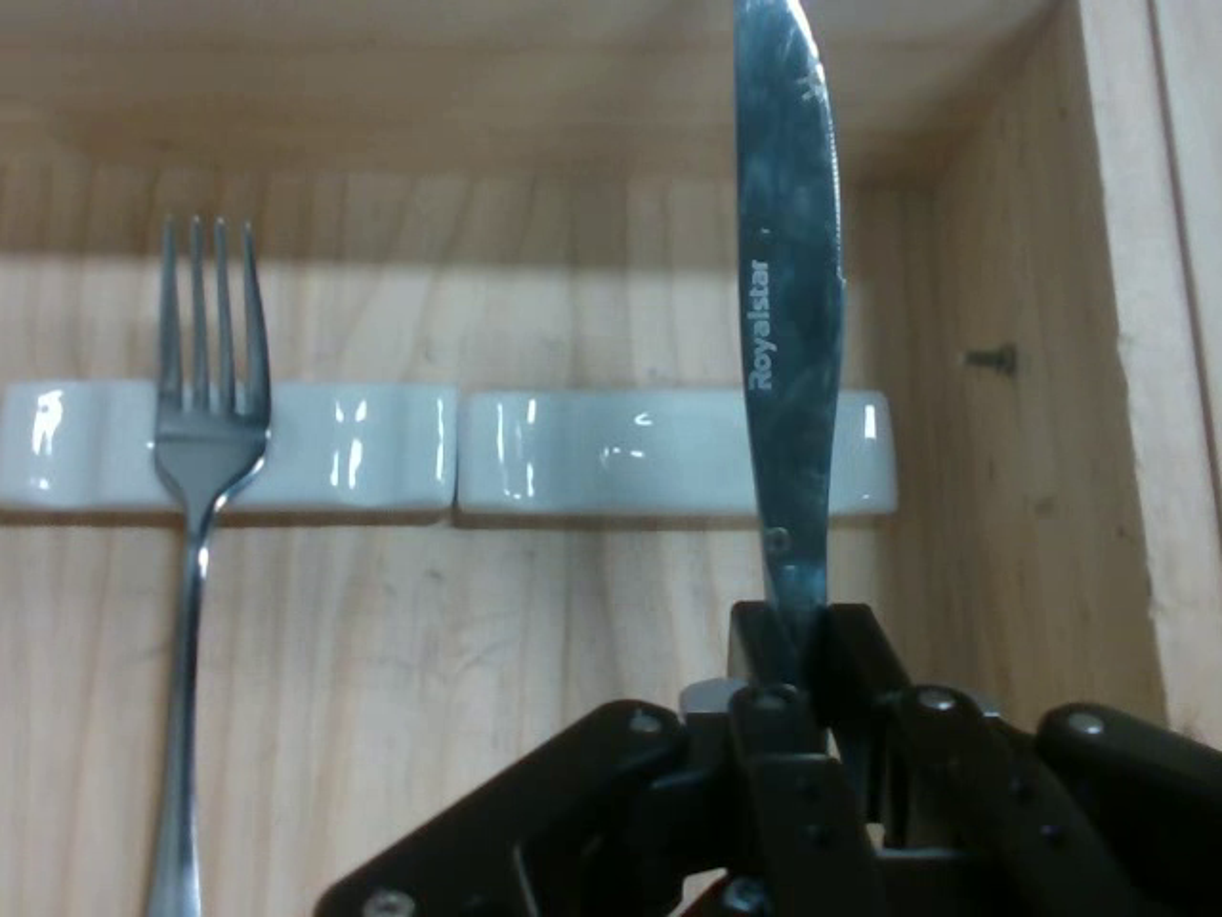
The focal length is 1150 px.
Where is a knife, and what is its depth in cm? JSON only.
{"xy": [787, 323], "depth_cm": 17.8}
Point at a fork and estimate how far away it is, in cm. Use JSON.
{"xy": [201, 499], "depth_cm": 28.7}
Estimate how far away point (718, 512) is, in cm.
29.7
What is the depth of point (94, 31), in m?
0.266
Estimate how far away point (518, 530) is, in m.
0.300
